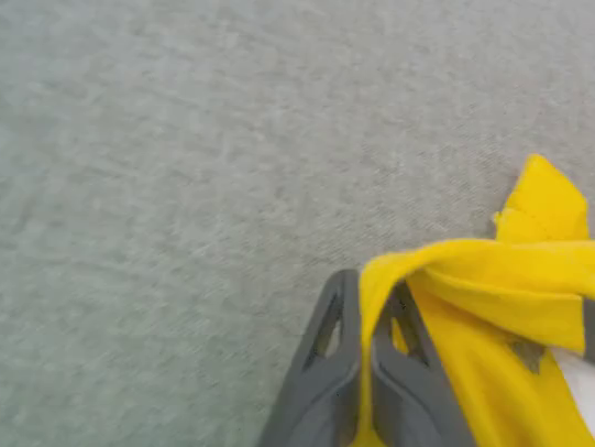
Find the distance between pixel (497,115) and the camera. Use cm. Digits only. 17.6
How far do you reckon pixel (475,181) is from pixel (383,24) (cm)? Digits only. 6.0
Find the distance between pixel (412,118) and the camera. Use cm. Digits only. 16.0
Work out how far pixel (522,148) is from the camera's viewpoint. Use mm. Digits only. 174
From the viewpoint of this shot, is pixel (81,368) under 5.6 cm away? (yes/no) No.
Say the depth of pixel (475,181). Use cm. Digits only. 15.9
